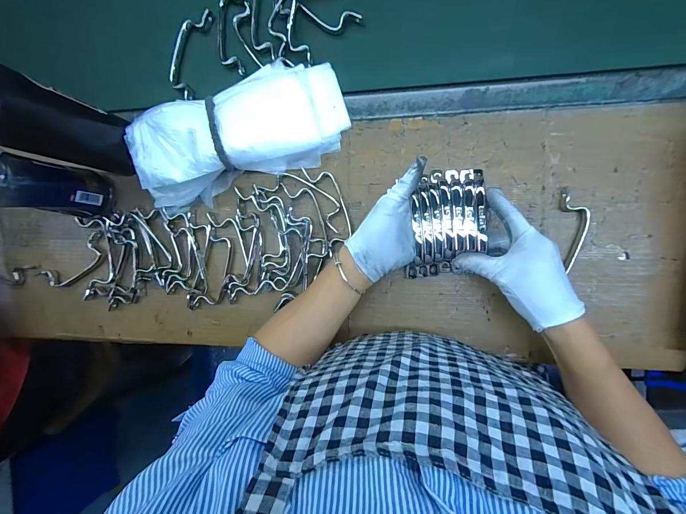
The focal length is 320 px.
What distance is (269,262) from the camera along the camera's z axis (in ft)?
1.453

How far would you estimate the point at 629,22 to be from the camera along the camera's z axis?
0.667 m

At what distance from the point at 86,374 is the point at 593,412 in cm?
96.7

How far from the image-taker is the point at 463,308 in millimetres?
418

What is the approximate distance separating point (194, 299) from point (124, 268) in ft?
0.418

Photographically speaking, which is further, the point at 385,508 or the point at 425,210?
the point at 425,210

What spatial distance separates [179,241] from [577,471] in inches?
19.64

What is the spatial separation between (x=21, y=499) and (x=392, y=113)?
1.517 meters

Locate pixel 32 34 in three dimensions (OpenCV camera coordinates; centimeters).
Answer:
(-63.9, -45.8, 66.5)

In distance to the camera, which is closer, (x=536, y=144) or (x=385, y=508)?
(x=385, y=508)

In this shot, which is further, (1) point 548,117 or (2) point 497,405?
(1) point 548,117

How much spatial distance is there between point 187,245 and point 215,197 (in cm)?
8.4

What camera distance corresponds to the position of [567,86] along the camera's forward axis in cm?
39.4

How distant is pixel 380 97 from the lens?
425mm

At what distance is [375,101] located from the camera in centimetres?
42.7

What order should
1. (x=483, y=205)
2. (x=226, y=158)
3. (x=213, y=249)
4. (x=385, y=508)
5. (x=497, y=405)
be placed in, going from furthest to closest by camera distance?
(x=213, y=249) > (x=226, y=158) > (x=483, y=205) > (x=497, y=405) > (x=385, y=508)

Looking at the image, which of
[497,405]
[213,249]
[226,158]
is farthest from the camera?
[213,249]

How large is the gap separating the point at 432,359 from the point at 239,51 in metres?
0.474

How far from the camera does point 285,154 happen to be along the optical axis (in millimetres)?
432

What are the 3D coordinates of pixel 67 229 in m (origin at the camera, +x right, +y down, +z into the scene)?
(-0.422, -0.042, 0.495)

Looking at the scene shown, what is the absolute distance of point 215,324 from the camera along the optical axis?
48.0 centimetres

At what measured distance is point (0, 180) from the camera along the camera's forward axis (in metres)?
0.342

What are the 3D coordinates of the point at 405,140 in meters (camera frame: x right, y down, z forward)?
(0.083, -0.153, 0.425)
